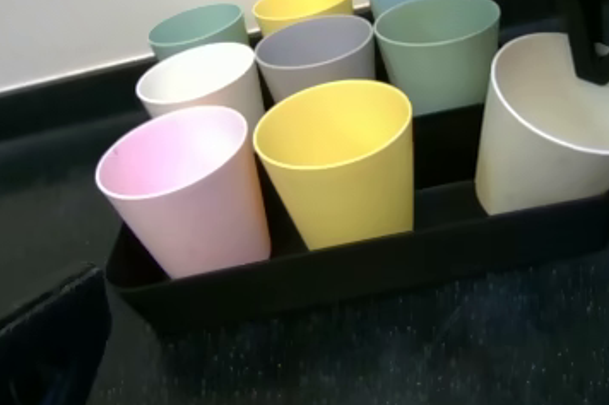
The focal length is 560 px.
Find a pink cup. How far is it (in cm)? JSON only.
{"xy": [185, 197], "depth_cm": 24.8}
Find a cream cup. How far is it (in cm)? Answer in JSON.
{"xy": [543, 144], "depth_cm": 24.1}
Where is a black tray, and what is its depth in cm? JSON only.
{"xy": [372, 262], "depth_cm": 26.9}
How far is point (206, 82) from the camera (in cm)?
37.2
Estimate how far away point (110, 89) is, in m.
0.521
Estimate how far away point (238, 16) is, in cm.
45.1
